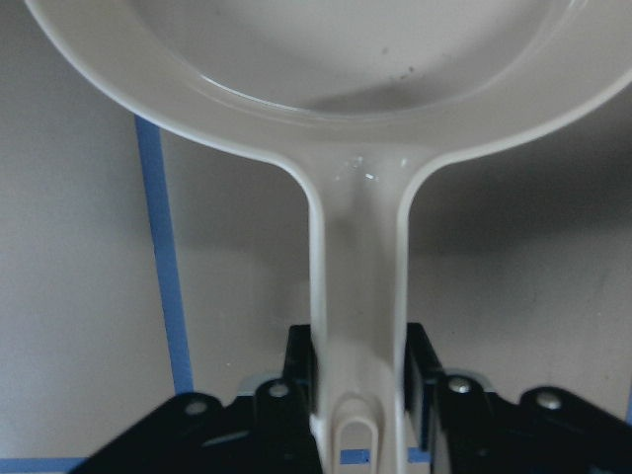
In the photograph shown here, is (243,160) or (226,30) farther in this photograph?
(243,160)

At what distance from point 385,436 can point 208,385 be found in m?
0.117

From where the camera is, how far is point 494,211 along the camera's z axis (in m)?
0.211

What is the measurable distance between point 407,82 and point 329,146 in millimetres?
60

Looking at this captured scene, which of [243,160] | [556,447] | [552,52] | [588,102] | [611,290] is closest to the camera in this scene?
[556,447]

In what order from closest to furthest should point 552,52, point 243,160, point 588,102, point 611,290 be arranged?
1. point 588,102
2. point 552,52
3. point 243,160
4. point 611,290

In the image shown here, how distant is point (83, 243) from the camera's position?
0.696 ft

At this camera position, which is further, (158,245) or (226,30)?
(158,245)

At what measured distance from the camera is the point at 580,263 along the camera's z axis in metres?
0.219

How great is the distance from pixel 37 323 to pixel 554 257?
9.86 inches

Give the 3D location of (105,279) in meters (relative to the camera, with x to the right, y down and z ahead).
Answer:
(-0.103, 0.021, 0.218)

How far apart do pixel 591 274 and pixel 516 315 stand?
4.0 cm

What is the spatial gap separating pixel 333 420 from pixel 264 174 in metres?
0.107

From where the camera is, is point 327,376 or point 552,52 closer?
point 327,376

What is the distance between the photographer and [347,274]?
0.151 metres

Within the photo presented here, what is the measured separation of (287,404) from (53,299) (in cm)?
16.8

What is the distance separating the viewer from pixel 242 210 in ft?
0.686

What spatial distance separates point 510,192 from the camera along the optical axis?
8.22 inches

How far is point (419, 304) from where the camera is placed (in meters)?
0.224

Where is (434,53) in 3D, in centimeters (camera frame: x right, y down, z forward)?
(4.4, -7.3, 18.5)

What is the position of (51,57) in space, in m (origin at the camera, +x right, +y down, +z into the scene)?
(-0.112, -0.073, 0.189)

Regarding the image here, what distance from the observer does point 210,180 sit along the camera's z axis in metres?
0.205

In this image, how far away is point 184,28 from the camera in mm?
178
